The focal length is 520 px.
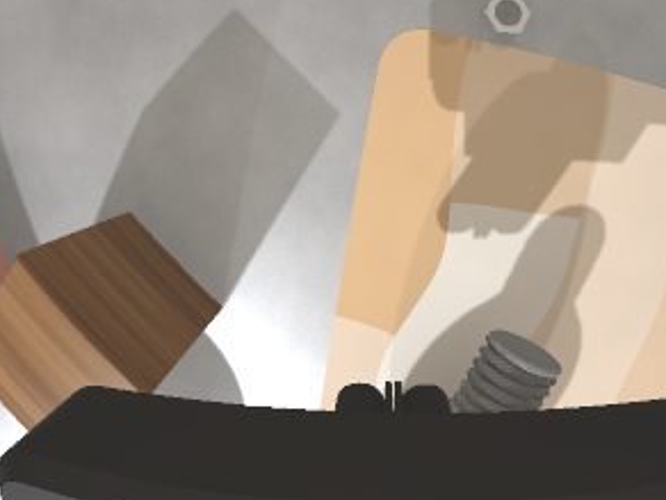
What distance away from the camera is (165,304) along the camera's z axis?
0.151 metres

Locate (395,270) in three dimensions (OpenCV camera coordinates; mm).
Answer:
(21, 7, 170)

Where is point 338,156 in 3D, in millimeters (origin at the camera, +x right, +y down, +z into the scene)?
(2, -30, 163)

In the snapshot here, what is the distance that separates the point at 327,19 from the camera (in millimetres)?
153

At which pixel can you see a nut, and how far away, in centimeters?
[514,5], 14.3 centimeters

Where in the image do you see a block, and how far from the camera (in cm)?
(87, 318), 11.8 cm

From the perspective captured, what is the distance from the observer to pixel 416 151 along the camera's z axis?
16.0cm

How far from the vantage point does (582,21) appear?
5.70 inches

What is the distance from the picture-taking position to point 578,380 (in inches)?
6.85

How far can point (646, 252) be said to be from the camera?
0.161 metres

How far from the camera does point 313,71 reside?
0.157 metres

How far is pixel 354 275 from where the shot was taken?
171 mm
